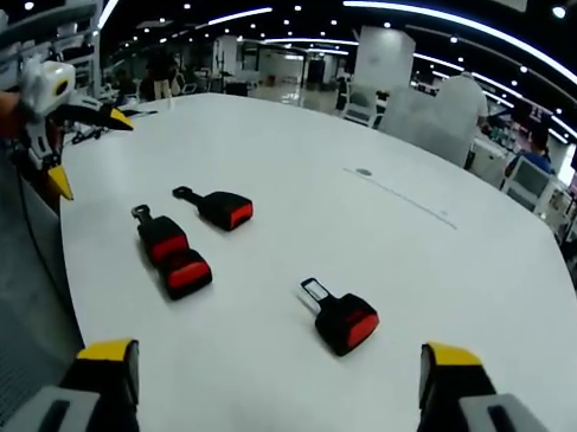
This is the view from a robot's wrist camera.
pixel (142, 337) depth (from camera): 18 cm
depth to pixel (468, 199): 59 cm
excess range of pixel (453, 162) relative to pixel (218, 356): 75 cm
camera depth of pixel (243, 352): 19 cm
